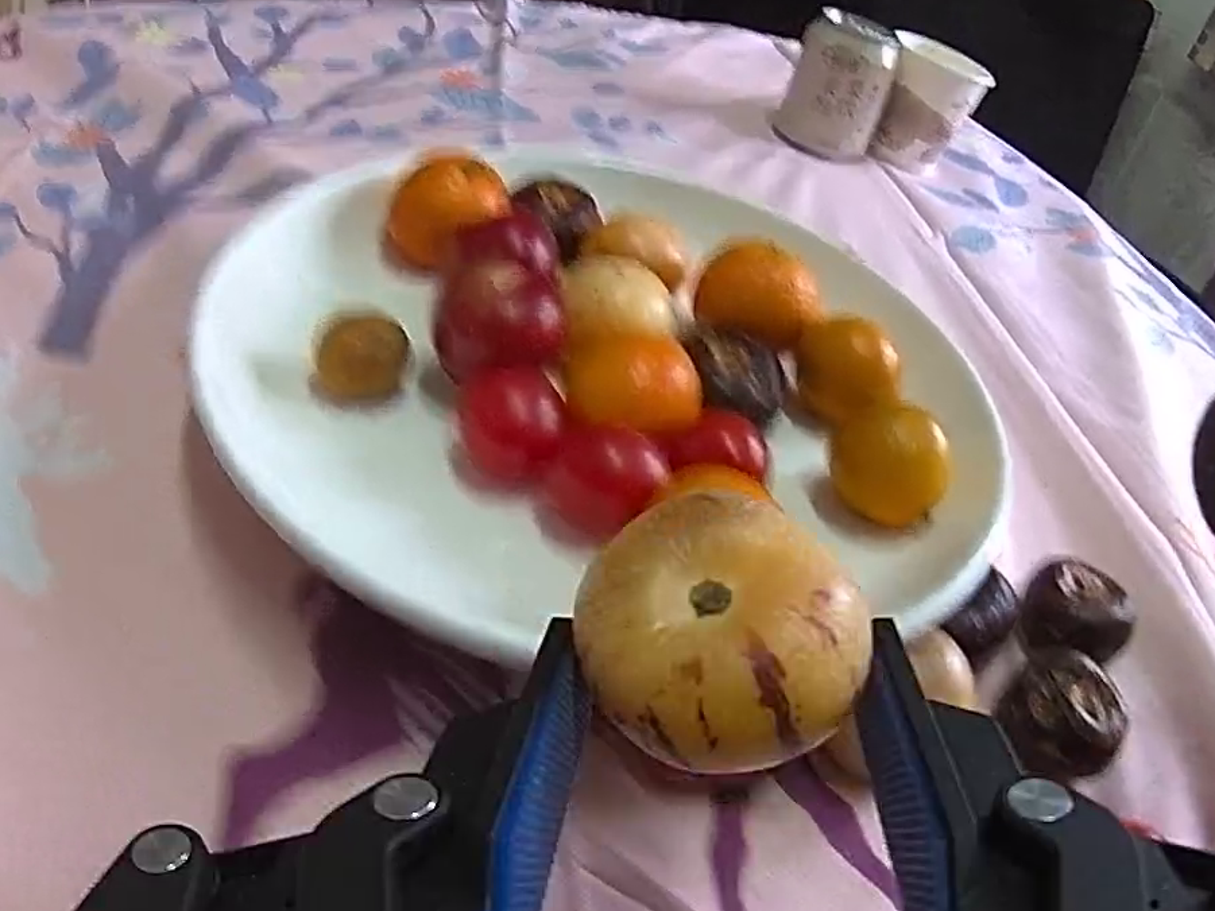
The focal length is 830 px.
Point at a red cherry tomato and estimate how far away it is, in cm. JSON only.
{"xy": [727, 442], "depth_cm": 22.2}
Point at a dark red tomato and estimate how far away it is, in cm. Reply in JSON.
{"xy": [607, 472], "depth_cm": 20.2}
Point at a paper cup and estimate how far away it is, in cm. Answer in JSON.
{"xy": [936, 89], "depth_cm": 50.2}
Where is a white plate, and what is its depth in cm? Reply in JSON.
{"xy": [375, 496], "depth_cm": 20.3}
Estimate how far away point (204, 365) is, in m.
0.179
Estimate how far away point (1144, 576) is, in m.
0.281
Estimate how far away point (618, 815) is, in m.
0.175
